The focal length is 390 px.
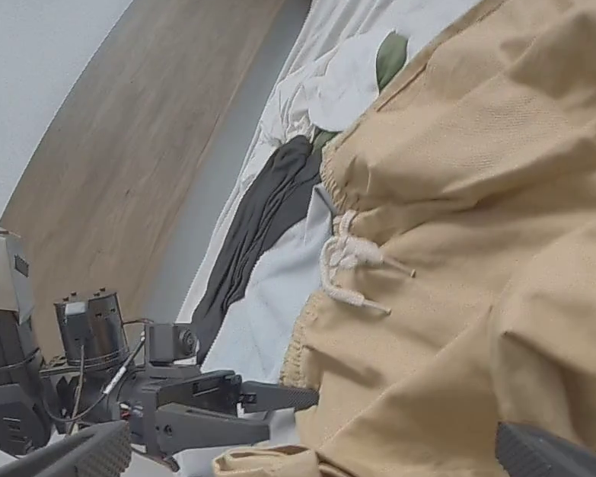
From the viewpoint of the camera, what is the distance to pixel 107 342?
11.93 inches

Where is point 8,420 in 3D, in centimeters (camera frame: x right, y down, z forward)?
(-23.9, 15.0, 26.4)

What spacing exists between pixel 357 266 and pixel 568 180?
14.8cm

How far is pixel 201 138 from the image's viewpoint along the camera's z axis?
988 mm

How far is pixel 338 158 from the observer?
1.047 feet

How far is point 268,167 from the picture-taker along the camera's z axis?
0.556 metres

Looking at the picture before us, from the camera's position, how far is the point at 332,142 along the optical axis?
0.377m

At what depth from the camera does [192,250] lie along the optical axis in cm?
96.3

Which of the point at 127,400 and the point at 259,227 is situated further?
the point at 259,227

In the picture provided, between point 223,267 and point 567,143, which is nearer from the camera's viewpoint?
point 567,143

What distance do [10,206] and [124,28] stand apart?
558mm

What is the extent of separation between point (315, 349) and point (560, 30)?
0.816ft

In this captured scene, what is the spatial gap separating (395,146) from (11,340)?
331 mm

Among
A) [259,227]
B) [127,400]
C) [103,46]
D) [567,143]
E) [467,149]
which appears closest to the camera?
[567,143]

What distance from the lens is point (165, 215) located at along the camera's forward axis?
36.71 inches

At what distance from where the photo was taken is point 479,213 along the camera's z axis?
198 millimetres

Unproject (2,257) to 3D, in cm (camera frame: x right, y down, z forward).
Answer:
(-24.1, 1.7, 27.7)

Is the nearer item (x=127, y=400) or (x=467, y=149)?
(x=467, y=149)

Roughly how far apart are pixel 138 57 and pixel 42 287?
0.632m

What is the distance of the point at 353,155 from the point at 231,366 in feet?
0.940

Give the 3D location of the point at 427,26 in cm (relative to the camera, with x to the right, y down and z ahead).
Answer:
(14.2, -23.3, 38.8)

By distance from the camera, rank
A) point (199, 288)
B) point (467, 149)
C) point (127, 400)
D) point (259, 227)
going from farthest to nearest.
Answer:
point (199, 288) → point (259, 227) → point (127, 400) → point (467, 149)

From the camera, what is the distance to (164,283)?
92.6 cm
